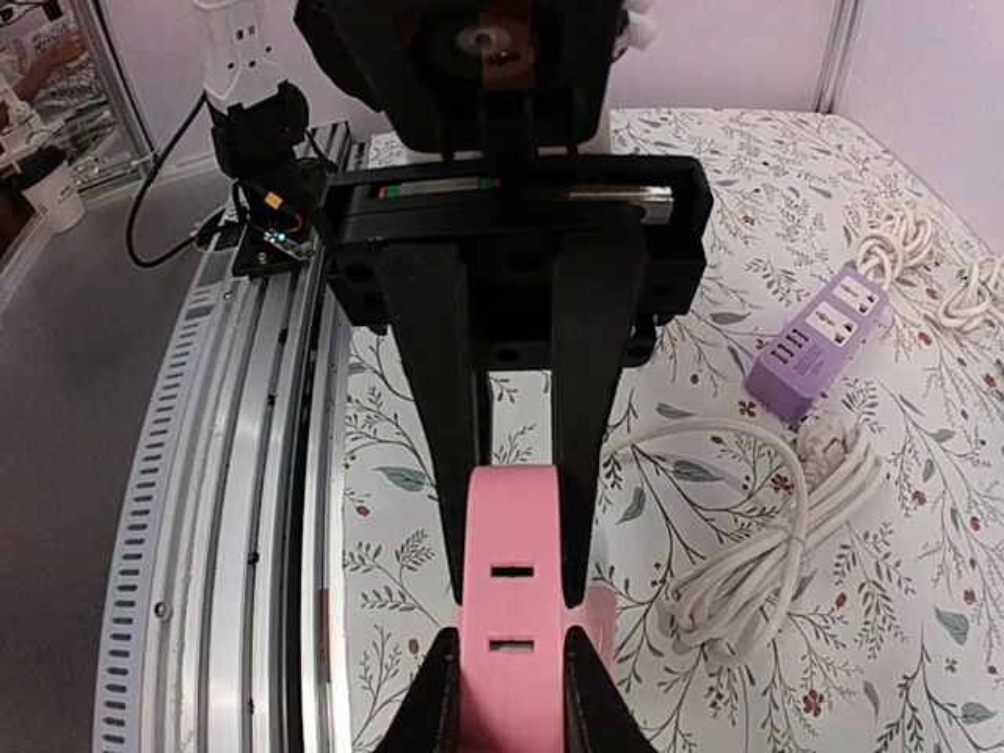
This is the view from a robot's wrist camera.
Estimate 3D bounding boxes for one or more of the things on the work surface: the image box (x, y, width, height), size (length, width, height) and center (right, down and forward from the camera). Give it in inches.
- purple power strip: [747, 267, 142, 157]; [6.2, 2.0, 1.2]; [9.3, -0.9, 13.6] in

